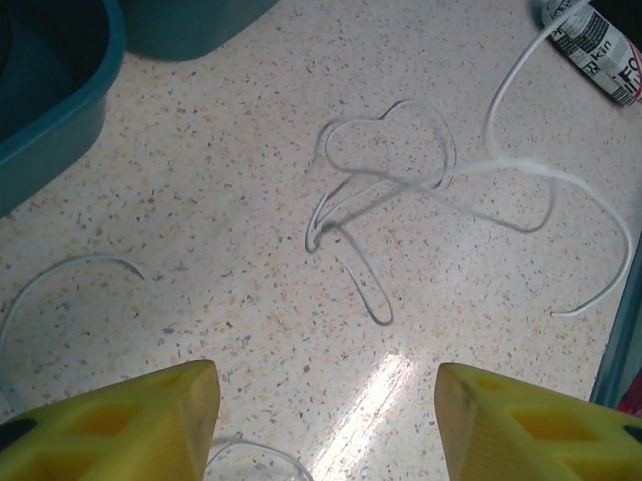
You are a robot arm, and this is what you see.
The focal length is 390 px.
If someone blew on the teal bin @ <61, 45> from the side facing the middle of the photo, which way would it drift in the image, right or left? Left
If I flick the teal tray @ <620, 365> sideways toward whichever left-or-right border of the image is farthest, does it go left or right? Left
